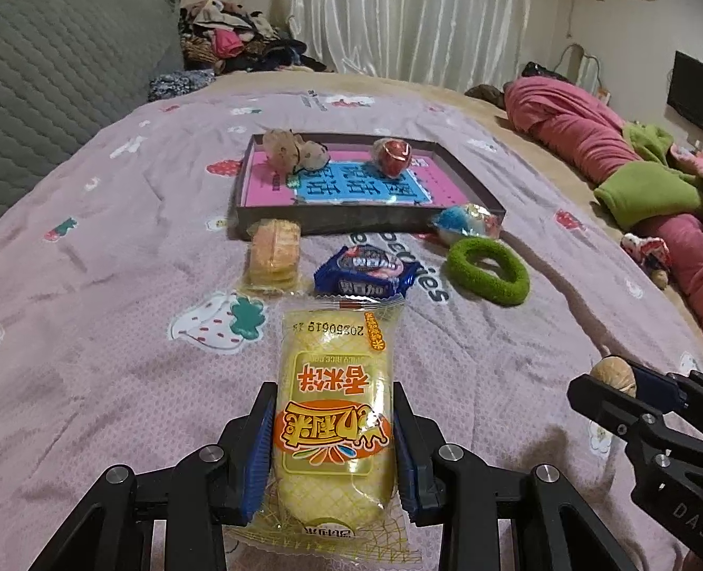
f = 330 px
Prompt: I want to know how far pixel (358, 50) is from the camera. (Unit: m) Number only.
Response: 2.068

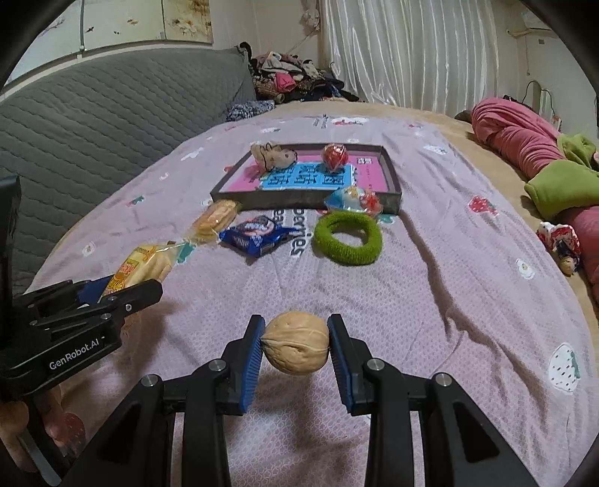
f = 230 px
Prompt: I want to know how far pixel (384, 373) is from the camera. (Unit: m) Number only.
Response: 0.068

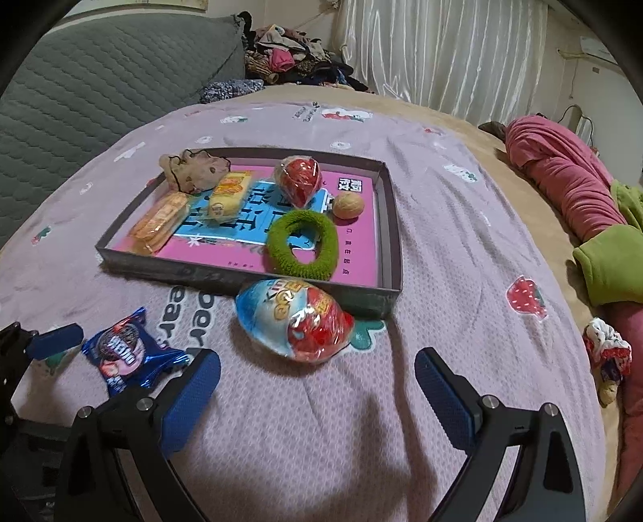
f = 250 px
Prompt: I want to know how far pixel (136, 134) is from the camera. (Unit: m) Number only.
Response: 0.457

